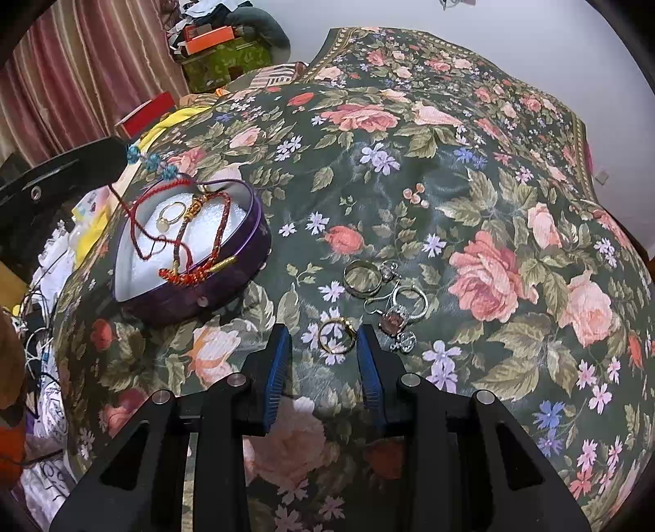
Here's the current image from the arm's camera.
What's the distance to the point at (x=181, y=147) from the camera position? 0.222 m
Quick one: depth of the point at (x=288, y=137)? 0.186 m
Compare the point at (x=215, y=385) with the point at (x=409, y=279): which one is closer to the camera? the point at (x=215, y=385)
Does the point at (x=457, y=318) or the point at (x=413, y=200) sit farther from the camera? the point at (x=413, y=200)
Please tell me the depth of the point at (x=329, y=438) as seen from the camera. 0.098 m
